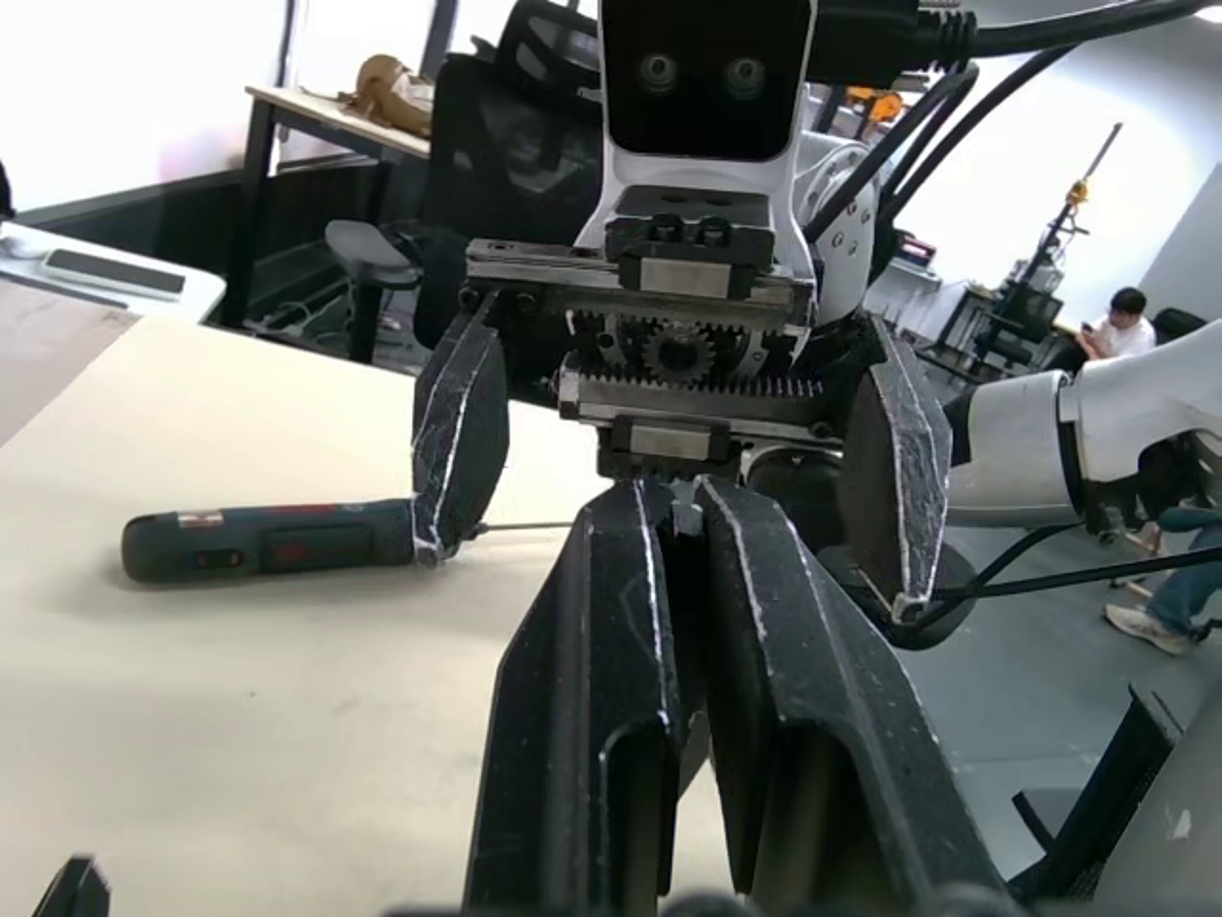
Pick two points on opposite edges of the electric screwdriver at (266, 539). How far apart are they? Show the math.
Actual span ≈ 3.4 cm
Edge pixels: (264, 507), (269, 574)
Span in the image = √((269 - 264)² + (574 - 507)²) = 67 px
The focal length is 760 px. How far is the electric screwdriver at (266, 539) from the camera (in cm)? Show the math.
Distance = focal length · actual span / span in the image = 760 · 3.4 / 67 = 38.6 cm
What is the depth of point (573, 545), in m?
0.076
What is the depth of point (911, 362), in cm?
14.1
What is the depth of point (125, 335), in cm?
56.7
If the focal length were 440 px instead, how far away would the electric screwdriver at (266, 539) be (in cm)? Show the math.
Distance = focal length · actual span / span in the image = 440 · 3.4 / 67 = 22.3 cm
